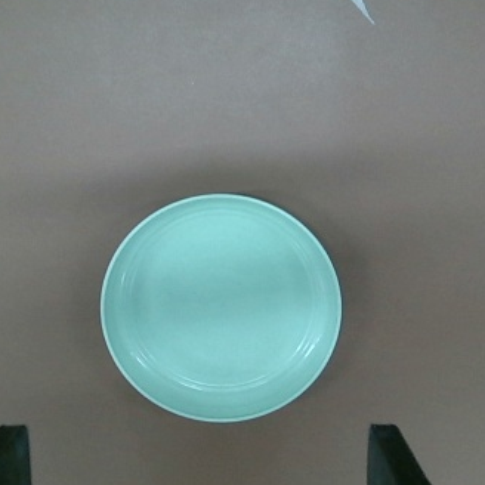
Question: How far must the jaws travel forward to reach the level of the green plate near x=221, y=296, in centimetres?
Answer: 32.7

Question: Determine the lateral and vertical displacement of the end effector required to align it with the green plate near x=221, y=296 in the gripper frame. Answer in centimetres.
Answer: left 0.4 / down 3.1

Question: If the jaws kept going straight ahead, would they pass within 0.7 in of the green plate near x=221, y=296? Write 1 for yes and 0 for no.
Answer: 0

